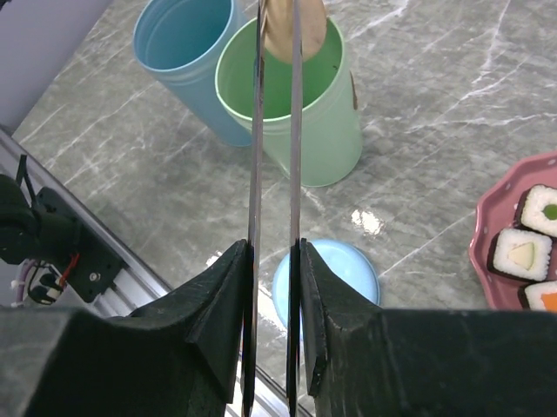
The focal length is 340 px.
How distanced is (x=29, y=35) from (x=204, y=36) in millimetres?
385

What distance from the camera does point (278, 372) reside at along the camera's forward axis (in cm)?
35.3

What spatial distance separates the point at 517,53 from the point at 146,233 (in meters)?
0.484

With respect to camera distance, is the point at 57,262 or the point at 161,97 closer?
the point at 57,262

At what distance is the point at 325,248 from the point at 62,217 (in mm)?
351

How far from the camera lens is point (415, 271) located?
34.0 centimetres

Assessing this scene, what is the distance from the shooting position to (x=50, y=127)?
0.557 metres

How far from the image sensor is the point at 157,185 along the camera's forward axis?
0.461 metres

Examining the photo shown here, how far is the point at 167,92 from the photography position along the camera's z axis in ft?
1.640

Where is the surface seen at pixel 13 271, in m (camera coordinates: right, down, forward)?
(-0.396, 0.095, 0.494)

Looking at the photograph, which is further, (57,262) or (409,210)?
(57,262)

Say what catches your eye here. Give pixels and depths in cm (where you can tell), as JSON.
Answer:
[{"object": "blue lid", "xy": [352, 267], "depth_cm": 33.7}, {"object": "pink plate", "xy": [478, 253], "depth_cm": 31.2}, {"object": "blue cup", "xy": [185, 61]}]

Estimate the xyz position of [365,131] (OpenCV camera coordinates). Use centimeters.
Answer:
(9.2, -8.7, 39.4)

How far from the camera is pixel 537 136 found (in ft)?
1.113

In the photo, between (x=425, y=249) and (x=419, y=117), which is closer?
(x=425, y=249)

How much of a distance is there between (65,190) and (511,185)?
57.3cm

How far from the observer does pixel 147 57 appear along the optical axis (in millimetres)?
330

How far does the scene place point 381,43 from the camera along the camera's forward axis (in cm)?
41.8
